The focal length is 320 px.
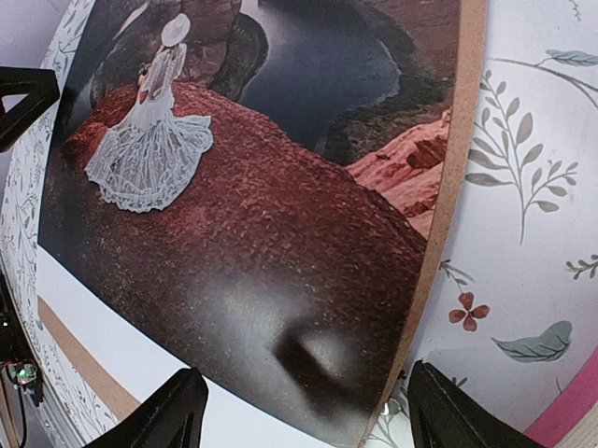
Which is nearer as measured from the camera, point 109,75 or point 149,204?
point 149,204

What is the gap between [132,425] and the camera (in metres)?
0.059

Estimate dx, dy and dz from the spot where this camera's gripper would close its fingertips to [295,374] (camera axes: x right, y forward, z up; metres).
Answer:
(-0.003, 0.017, -0.005)

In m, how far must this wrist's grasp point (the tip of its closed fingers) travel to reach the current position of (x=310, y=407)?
0.023

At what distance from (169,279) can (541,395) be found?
160mm

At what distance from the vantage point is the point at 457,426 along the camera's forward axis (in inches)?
2.44

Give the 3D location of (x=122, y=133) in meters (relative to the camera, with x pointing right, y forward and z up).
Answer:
(-0.105, 0.163, 0.053)

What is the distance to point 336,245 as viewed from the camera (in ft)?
0.346

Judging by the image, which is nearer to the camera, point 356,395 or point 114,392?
point 356,395

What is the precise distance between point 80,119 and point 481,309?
0.876ft

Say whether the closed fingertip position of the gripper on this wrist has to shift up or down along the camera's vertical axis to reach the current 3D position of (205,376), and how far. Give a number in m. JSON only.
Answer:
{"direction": "down", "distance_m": 0.018}

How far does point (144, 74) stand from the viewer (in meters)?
0.158

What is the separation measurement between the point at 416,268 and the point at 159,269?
116 mm

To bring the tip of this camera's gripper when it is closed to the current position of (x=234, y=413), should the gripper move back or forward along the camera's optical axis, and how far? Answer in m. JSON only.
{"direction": "forward", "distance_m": 0.029}

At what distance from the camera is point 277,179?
0.380 feet

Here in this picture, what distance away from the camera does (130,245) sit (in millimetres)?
155

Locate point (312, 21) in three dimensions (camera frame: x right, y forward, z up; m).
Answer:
(0.005, 0.112, 0.082)

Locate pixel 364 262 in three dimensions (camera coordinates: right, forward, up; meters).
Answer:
(0.021, 0.101, -0.013)

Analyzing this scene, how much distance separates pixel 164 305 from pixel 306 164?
9.6 cm

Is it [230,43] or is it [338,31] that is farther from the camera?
[230,43]

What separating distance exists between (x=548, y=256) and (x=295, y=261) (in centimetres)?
8.6

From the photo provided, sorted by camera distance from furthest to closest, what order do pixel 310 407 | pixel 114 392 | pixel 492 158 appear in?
pixel 114 392 > pixel 310 407 > pixel 492 158

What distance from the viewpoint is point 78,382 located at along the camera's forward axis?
0.659ft

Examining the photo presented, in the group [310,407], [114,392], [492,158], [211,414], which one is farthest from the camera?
[114,392]

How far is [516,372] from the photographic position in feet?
0.263

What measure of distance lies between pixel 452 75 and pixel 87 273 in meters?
0.228

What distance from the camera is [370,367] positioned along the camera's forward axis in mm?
98
